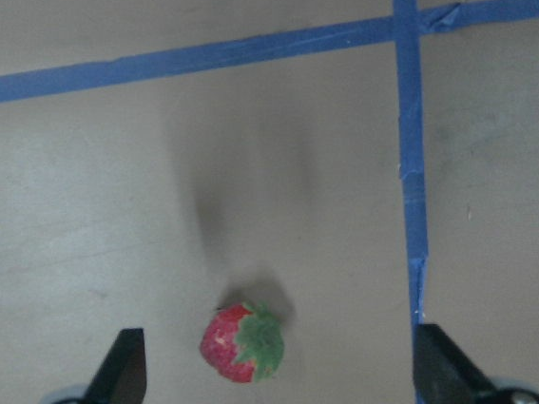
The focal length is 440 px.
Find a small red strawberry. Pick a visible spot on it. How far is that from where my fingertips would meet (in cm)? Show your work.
Where the fingertips would meet: at (276, 336), depth ~ 16.0 cm
Small red strawberry: at (242, 344), depth ~ 17.5 cm
Ahead = object depth - fingertip depth = 17.5 - 16.0 = 1.5 cm
Right of the fingertips ~ -1.2 cm
Down from the fingertips ~ 0.8 cm
Straight-line distance = sqrt(ahead**2 + right**2 + down**2) = sqrt(1.5**2 + (-1.2)**2 + 0.8**2) = 2.1 cm
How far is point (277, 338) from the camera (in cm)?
18.3
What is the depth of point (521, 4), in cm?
18.0
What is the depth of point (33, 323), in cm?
19.3
